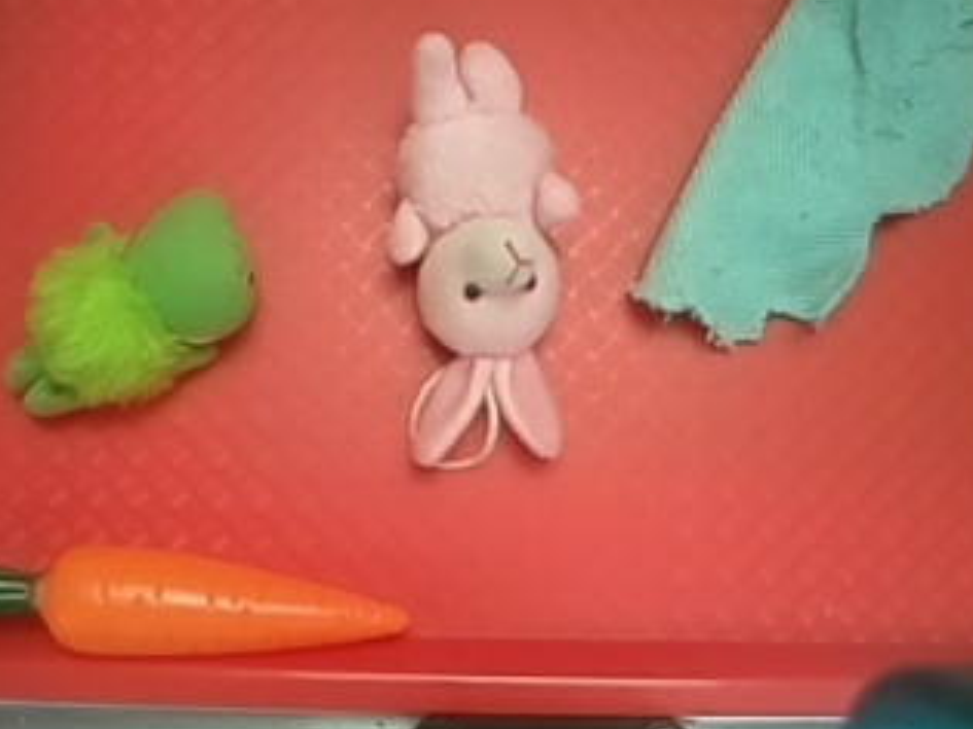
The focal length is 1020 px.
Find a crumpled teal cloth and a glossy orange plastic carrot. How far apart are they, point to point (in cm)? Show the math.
Crumpled teal cloth: pixel (844, 109), depth ≈ 28.0 cm
Glossy orange plastic carrot: pixel (196, 600), depth ≈ 25.6 cm
Gap in the image plane ≈ 21.8 cm
Depth gap = 28.0 − 25.6 = 2.4 cm
Distance = √(gap in the image plane² + depth gap²) = √(21.8² + 2.4²) = 21.9 cm
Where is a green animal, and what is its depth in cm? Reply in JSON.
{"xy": [134, 307], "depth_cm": 25.3}
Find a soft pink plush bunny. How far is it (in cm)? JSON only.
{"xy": [480, 245], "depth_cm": 25.1}
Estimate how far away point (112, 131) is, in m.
0.288
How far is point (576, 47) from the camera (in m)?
0.293
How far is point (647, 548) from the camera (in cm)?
28.4
